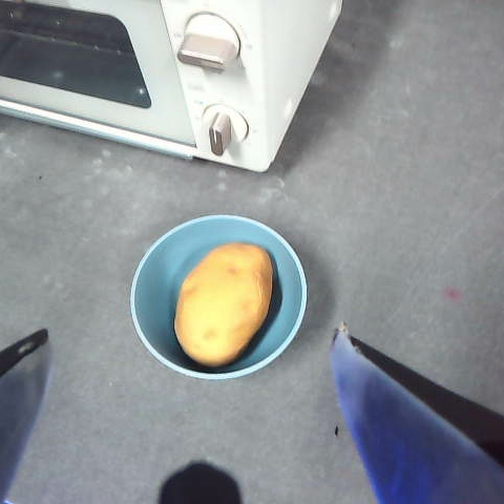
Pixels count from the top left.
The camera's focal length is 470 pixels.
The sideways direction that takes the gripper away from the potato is left.
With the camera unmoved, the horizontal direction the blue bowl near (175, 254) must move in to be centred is right.
